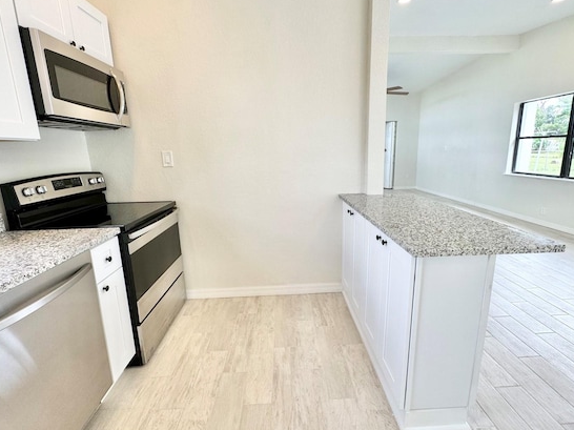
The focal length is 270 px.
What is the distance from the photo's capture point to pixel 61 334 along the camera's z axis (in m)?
1.10

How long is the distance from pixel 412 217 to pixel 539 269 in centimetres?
240

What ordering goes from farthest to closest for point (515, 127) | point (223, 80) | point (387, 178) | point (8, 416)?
point (387, 178), point (515, 127), point (223, 80), point (8, 416)

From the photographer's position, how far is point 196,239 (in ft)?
7.59

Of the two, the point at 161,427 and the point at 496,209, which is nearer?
the point at 161,427

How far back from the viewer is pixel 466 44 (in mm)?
4302

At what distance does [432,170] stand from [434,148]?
60 cm

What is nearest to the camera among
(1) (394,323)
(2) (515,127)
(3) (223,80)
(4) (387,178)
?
(1) (394,323)

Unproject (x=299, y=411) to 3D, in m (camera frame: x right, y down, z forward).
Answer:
(0.06, 0.96, 1.37)

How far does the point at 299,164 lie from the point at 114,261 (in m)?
1.42

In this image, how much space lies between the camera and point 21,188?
1449 millimetres

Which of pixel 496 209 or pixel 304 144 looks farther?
pixel 496 209

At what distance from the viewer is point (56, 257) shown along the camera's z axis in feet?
3.51

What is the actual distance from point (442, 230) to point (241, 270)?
1.67 metres

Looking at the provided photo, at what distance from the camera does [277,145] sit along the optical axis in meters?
2.14

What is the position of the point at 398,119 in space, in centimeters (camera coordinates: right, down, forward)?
(341, -293, 794)

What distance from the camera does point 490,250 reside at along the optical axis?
3.25 feet

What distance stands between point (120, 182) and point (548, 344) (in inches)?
128

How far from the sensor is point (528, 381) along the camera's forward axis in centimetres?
149

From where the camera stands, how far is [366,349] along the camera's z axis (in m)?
1.74

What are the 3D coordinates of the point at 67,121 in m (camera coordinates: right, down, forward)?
(-1.23, -0.53, 1.50)

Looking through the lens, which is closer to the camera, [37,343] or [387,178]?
[37,343]

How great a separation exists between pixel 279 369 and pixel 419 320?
0.92m
